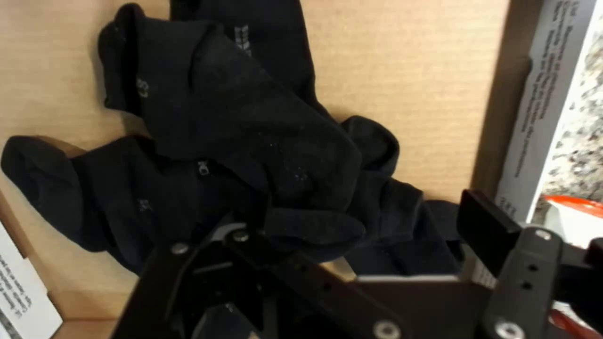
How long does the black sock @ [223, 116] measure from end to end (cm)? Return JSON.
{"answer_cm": 17.0}
